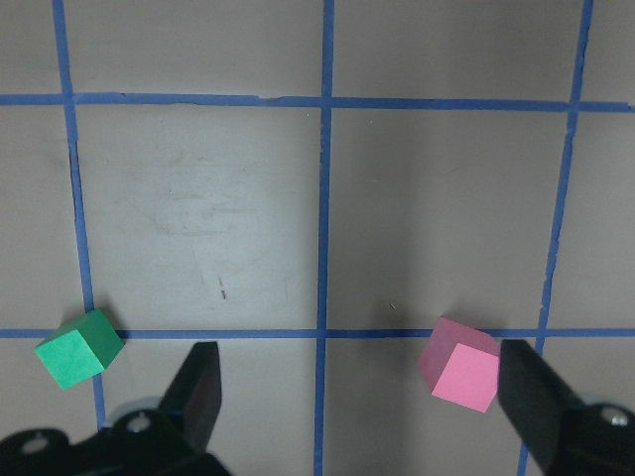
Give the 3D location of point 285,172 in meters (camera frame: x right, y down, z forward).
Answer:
(-0.039, -0.062, 0.448)

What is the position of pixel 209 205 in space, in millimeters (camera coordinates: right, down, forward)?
(-113, -30, 452)

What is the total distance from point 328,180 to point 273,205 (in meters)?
0.059

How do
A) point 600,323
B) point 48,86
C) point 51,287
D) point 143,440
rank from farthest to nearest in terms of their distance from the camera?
point 600,323 → point 51,287 → point 48,86 → point 143,440

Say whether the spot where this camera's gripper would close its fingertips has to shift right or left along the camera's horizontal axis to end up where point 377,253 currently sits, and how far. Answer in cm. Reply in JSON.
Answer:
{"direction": "right", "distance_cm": 4.1}

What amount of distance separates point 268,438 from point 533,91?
454 millimetres

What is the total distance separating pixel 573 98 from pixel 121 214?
449 millimetres

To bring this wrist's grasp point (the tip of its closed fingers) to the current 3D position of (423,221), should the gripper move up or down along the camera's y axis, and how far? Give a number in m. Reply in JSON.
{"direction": "up", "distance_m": 0.053}

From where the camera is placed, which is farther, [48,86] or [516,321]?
[516,321]

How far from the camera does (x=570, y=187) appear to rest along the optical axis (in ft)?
1.517

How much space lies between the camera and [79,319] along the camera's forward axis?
46.1 cm

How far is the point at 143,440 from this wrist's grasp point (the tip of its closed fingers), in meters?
0.082

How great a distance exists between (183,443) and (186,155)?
383 millimetres

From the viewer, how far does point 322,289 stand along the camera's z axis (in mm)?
478

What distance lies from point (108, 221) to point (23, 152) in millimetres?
99

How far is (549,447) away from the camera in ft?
0.355

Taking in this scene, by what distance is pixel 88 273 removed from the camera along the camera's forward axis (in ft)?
1.522

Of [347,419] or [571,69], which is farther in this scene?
[347,419]

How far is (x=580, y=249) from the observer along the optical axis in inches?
18.83

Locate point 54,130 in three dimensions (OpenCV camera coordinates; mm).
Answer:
(-252, -99, 430)

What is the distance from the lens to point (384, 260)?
473 millimetres

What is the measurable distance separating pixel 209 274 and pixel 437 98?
0.280 meters

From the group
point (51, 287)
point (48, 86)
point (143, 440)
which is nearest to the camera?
point (143, 440)

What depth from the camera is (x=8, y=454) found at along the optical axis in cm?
8.9

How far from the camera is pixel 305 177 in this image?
17.70 inches

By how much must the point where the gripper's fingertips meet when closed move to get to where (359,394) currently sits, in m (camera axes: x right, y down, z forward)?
(0.026, 0.134, 0.349)

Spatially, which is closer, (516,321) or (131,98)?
(131,98)
